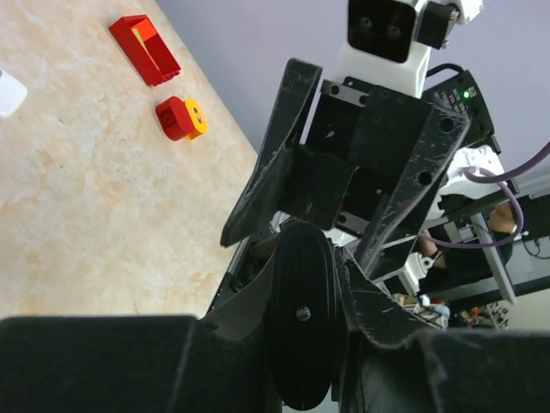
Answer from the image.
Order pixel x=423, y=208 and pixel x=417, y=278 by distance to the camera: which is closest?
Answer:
Pixel x=423, y=208 is nearer.
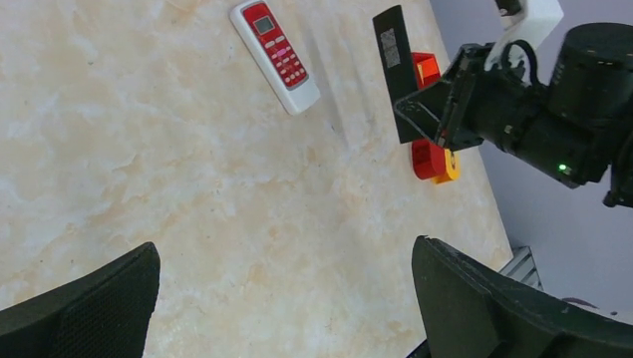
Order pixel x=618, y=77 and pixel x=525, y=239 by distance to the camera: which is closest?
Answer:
Pixel x=618, y=77 is nearer.
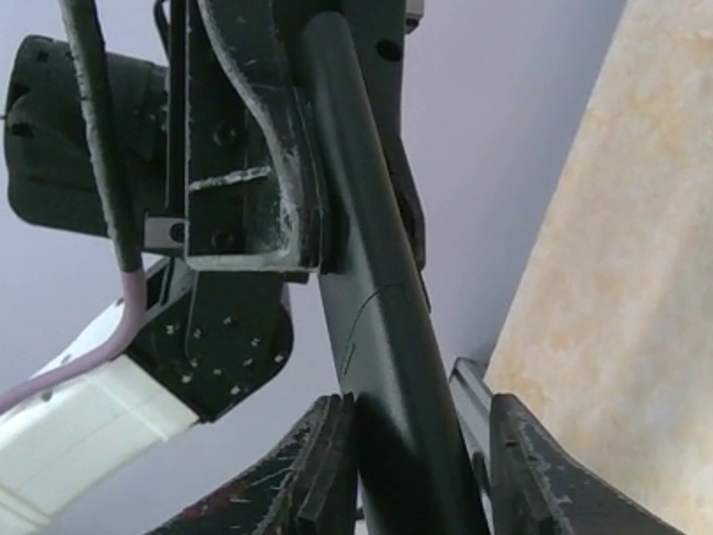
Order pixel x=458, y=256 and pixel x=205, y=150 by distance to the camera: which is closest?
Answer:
Pixel x=205, y=150 is nearer.
